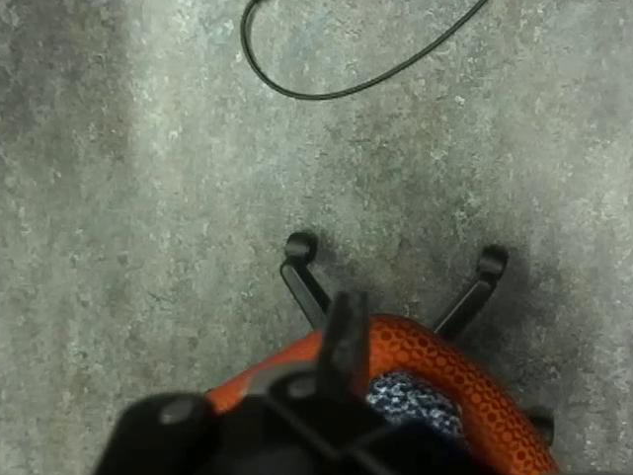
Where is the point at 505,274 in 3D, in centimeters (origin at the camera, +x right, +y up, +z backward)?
(34.3, -6.7, -128.5)

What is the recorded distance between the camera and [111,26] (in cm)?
144.1

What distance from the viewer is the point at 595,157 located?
1.158 m

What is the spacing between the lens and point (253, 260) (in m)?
1.506

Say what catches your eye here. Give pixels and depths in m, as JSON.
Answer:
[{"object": "orange chair", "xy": [423, 348], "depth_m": 0.837}]

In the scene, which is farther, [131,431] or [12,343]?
[12,343]

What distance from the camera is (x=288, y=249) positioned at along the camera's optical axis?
139.0 centimetres

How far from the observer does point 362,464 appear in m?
0.092

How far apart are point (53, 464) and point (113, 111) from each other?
3.088ft

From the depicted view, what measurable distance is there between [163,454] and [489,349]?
4.268 ft

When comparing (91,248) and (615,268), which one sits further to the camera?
(91,248)

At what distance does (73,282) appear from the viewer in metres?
1.697

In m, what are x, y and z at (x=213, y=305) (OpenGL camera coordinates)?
(-0.211, -0.143, -1.580)

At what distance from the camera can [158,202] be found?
1541 millimetres

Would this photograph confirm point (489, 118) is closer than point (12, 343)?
Yes

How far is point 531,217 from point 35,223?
1.075 meters

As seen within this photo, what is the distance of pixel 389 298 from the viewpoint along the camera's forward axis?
1394mm

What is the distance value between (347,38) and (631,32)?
482 mm
